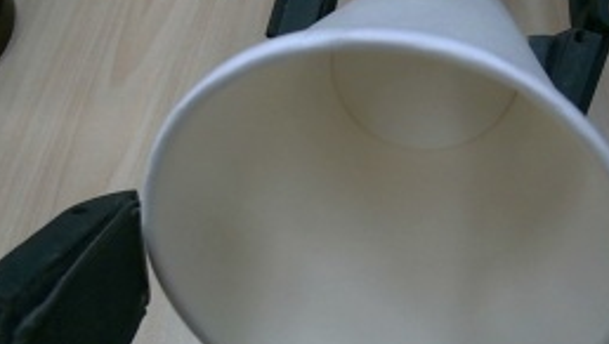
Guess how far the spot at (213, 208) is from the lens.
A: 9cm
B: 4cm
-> A
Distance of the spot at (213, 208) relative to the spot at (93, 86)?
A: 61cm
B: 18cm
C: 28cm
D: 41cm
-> B
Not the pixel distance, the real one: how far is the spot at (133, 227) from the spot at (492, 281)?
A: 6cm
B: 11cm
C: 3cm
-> A
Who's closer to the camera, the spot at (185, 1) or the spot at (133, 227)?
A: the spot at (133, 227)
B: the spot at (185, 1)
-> A
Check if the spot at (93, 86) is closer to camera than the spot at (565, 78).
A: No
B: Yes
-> A
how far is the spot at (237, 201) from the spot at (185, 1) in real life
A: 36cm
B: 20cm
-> B
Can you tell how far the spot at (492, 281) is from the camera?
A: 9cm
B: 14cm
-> A
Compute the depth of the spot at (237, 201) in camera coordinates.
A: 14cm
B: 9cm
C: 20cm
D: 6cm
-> B
